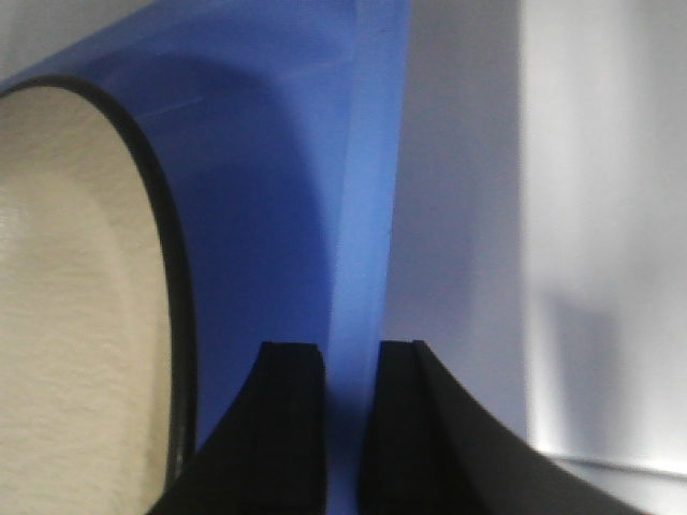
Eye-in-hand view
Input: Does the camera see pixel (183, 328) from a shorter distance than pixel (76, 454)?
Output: Yep
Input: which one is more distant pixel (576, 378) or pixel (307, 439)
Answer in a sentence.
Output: Between pixel (576, 378) and pixel (307, 439), the one lying at greater depth is pixel (576, 378).
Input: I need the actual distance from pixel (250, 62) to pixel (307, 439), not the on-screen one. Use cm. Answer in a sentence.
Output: The distance of pixel (250, 62) from pixel (307, 439) is about 16.7 cm.
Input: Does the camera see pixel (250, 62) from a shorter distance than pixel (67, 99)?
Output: Nope
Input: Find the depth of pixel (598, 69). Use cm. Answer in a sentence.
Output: In this image, the depth of pixel (598, 69) is roughly 16.5 cm.
